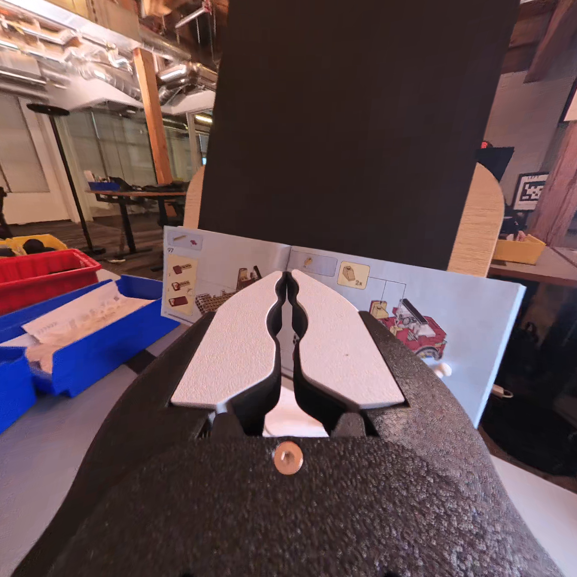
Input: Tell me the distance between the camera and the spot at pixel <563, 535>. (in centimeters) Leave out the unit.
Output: 26.2
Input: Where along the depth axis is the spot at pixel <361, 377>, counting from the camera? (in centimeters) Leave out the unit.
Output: 7.0
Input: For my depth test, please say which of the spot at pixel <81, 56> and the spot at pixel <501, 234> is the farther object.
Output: spot at pixel <81, 56>
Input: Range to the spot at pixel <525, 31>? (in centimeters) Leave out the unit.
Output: 340.8
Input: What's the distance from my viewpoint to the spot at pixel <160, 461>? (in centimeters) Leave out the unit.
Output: 4.9
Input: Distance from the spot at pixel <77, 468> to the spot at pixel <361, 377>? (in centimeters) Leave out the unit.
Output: 43.2
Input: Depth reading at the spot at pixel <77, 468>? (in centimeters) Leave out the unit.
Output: 31.2
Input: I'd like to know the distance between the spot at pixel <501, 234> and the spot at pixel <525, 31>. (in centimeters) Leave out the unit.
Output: 451.7
